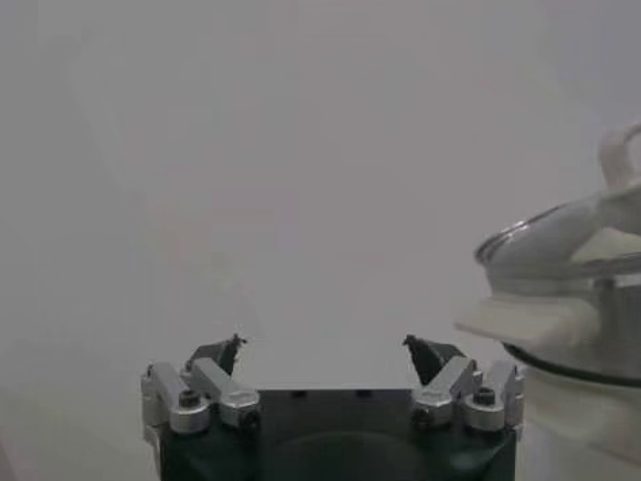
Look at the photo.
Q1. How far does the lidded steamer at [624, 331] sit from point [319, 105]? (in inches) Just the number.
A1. 15.4

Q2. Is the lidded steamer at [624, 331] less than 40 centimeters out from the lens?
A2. Yep

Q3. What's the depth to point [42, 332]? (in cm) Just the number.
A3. 53.6

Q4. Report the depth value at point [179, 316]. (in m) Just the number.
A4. 0.546

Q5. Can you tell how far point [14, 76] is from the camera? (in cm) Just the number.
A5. 50.1

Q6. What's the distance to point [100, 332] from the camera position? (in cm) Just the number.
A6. 54.1

